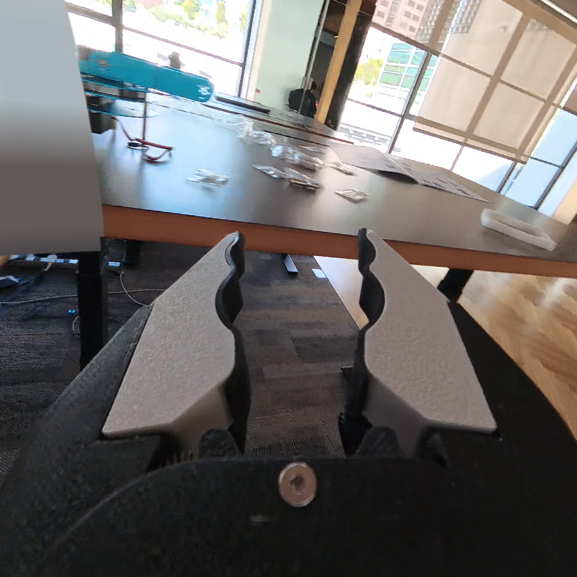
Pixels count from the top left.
So how far away from us is the point at x=6, y=285 in this picture, in feet? Tell me briefly.
About 5.2 ft from the camera.

Compared with the point at x=173, y=27, is the point at x=77, y=405 farther from the camera?
no

From the camera, how far is the point at x=555, y=346, in feet? Tell me briefly.
About 8.0 ft.

The point at x=277, y=326 vs the point at x=322, y=68: is the first one nearer the camera?
yes

